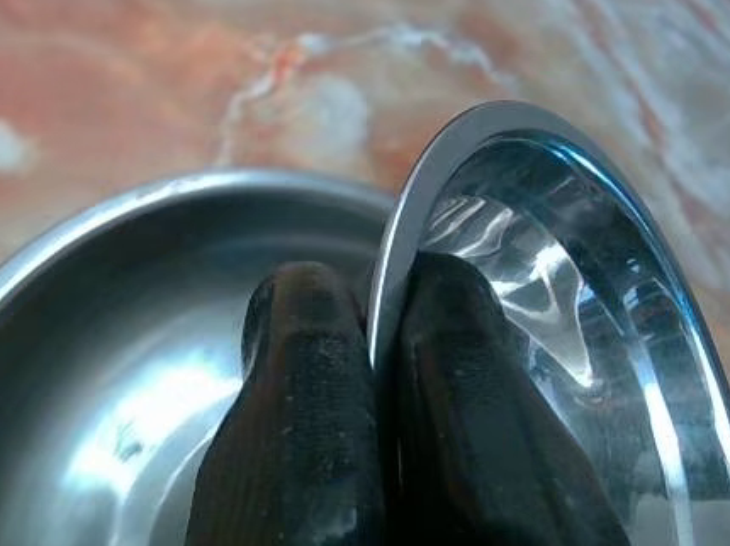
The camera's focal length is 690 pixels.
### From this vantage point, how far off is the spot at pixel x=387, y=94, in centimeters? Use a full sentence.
The depth of the spot at pixel x=387, y=94 is 28.0 centimetres.

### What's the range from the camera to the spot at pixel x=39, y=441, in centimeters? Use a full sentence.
The camera is separated from the spot at pixel x=39, y=441 by 14.0 centimetres.

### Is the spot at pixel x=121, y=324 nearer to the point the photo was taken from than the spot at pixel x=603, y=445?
yes

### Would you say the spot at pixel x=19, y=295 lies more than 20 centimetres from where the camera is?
no

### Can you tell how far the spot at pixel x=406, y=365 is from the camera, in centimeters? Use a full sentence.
Judging by eye, the spot at pixel x=406, y=365 is 7.8 centimetres from the camera.

